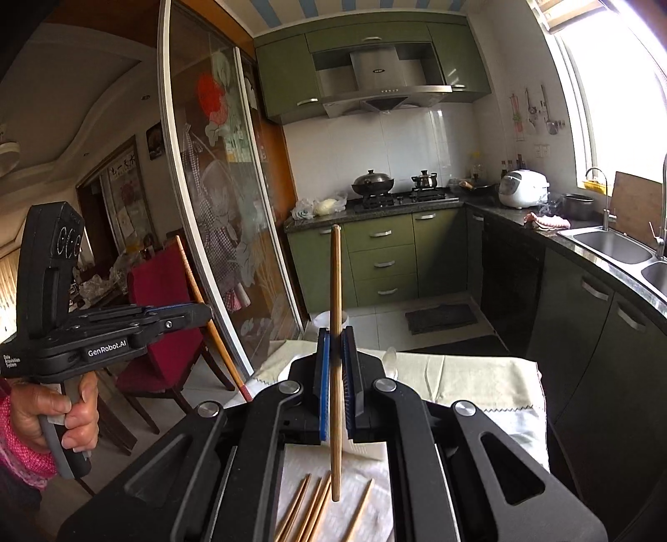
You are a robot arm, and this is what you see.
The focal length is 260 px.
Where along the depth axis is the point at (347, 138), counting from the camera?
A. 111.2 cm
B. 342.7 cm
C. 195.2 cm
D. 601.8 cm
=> C. 195.2 cm
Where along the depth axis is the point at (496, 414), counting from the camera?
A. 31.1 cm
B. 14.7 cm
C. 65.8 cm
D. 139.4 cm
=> A. 31.1 cm
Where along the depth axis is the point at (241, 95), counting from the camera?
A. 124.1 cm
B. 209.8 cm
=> A. 124.1 cm
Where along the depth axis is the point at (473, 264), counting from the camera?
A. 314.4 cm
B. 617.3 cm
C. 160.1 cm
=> C. 160.1 cm
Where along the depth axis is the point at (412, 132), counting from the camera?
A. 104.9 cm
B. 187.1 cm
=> B. 187.1 cm
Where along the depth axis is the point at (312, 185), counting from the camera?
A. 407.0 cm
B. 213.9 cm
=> B. 213.9 cm
